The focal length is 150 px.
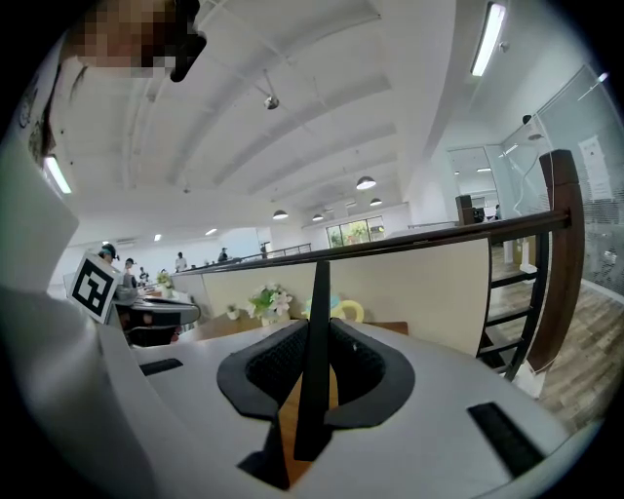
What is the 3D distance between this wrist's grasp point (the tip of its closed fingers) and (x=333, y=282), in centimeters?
44.5

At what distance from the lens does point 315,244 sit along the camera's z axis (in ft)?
19.449

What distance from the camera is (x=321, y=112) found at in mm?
2390

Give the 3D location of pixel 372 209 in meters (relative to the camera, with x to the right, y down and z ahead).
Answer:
(2.022, -1.434, 5.176)

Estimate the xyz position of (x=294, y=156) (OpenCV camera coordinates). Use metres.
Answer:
(-0.649, -2.531, 3.667)

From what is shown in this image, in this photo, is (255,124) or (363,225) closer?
(255,124)

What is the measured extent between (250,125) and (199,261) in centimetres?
460.7

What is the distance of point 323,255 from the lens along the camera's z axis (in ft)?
1.879

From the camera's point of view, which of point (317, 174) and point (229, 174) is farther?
point (317, 174)

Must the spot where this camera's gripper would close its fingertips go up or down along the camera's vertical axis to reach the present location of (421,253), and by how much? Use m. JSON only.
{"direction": "up", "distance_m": 0.034}

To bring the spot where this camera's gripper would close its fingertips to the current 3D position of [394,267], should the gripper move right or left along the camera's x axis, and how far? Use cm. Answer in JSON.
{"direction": "right", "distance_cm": 25.1}

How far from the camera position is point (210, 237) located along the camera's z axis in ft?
15.888

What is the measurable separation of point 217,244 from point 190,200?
183.5cm

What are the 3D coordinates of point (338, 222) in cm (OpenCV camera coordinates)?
(79.5, -97.1, 562.3)

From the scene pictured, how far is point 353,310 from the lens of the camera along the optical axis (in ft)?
1.444

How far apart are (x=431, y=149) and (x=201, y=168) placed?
515.2 cm

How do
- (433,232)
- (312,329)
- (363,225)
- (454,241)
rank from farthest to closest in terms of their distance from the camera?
(363,225)
(433,232)
(454,241)
(312,329)

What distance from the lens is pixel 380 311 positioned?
47.1 cm

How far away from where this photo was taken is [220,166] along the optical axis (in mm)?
3269

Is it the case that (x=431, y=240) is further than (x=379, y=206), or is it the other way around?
(x=379, y=206)

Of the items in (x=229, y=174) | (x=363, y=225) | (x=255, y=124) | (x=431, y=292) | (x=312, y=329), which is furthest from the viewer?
(x=363, y=225)

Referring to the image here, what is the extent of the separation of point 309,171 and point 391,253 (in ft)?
15.517

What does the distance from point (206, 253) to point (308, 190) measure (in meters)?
4.485

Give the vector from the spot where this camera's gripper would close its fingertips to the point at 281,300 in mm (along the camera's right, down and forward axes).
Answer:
(-135, 150, 428)

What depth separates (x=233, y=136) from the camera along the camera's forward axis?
8.249 ft

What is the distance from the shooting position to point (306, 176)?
185.54 inches

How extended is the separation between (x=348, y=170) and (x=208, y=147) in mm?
4135
